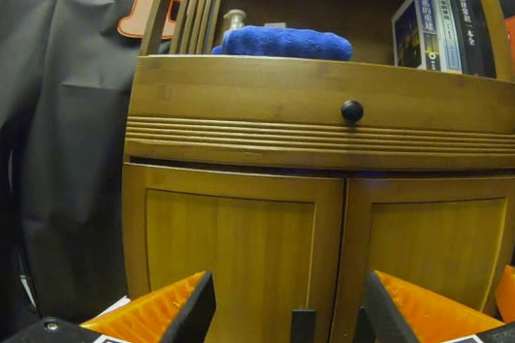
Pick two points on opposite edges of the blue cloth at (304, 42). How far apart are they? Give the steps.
Actual size ≈ 17.6 cm
Opposite edges: (223, 39), (352, 45)
Size in pixels = √((352 − 223)² + (45 − 39)²) = 129 px
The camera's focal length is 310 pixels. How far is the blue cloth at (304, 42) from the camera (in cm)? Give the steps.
Depth = focal length × actual size ÷ size in pixels = 310 × 17.6 ÷ 129 = 42.3 cm
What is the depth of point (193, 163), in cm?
34.4
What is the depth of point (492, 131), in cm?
34.6
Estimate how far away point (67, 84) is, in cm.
60.1
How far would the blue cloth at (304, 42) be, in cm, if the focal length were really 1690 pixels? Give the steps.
Depth = focal length × actual size ÷ size in pixels = 1690 × 17.6 ÷ 129 = 230.6 cm
